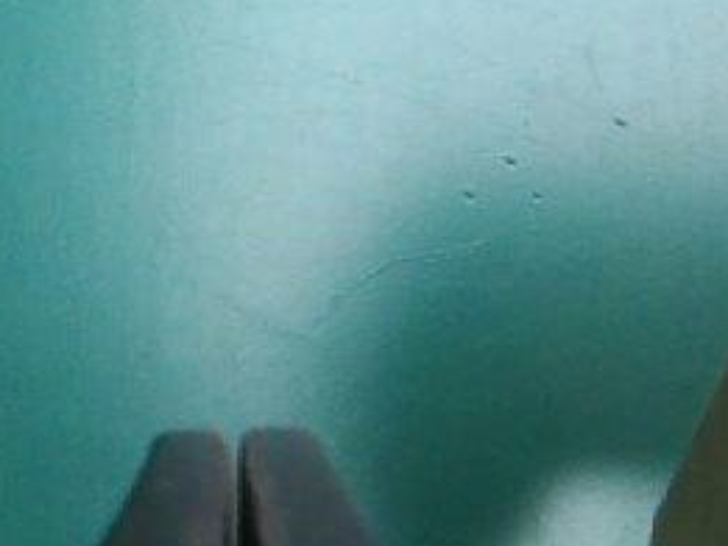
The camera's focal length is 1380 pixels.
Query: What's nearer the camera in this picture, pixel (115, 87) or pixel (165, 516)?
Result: Pixel (165, 516), it seems.
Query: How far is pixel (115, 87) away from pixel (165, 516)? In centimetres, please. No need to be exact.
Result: Roughly 25 cm in a straight line.
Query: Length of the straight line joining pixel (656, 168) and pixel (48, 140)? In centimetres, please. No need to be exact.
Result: Roughly 15 cm in a straight line.
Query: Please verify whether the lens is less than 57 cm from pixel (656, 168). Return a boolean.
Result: true
